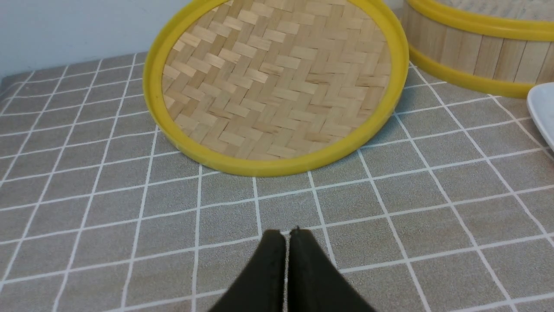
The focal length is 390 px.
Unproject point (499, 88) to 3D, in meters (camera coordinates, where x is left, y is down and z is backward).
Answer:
(-0.216, -0.071, -0.383)

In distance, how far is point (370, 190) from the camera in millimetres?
315

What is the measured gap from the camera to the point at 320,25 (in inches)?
17.08

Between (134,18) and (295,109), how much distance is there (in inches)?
11.71

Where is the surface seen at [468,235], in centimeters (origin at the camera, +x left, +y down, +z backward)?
(-13.3, 5.2, -27.6)

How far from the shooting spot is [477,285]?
0.813 feet

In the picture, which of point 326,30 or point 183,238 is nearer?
point 183,238

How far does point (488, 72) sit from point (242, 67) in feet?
0.804

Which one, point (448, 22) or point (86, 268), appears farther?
point (448, 22)

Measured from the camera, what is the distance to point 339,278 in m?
0.087

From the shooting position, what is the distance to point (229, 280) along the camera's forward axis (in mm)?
267

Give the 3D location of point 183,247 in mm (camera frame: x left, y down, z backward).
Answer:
(71, 64, -291)

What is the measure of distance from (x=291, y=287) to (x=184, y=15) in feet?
1.338

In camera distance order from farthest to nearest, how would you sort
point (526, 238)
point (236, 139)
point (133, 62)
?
point (133, 62) > point (236, 139) > point (526, 238)

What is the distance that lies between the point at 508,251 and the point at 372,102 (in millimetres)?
167

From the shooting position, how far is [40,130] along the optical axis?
430 mm

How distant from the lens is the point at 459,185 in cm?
31.0

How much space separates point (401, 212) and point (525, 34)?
0.197m

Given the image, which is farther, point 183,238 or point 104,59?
point 104,59

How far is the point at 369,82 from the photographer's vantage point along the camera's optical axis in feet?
1.240

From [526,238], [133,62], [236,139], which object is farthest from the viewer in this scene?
[133,62]

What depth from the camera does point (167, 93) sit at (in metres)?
0.396

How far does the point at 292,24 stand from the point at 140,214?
265 mm
